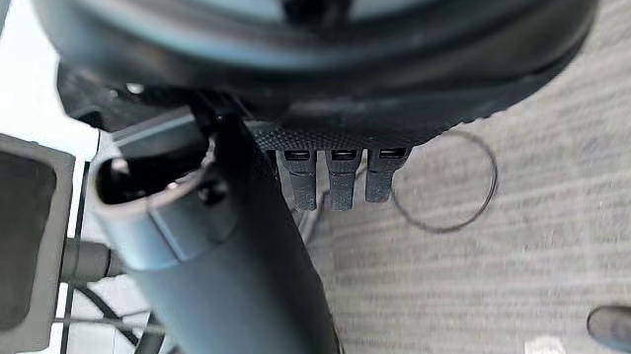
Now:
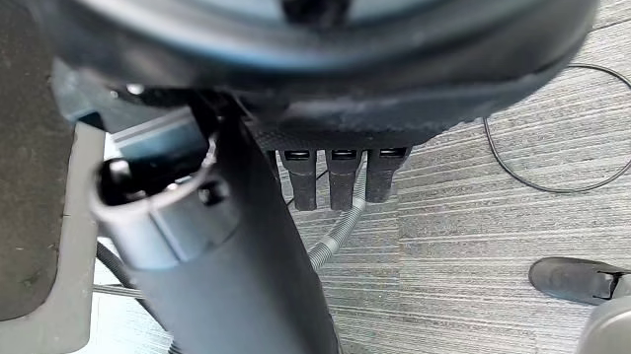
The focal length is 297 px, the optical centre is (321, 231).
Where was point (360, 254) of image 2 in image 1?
hidden
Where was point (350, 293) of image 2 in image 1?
hidden
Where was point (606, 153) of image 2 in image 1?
[470, 198]
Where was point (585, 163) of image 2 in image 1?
[455, 206]
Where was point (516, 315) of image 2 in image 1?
[418, 332]
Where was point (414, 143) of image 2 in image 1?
on the gripper
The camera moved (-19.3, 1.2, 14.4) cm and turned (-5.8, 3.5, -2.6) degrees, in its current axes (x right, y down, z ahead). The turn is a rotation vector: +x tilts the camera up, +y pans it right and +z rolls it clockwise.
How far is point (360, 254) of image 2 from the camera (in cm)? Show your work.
In image 1: hidden, so can't triangulate
Depth: about 73.5 cm
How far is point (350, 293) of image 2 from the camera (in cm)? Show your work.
In image 1: hidden, so can't triangulate
Depth: about 74.8 cm
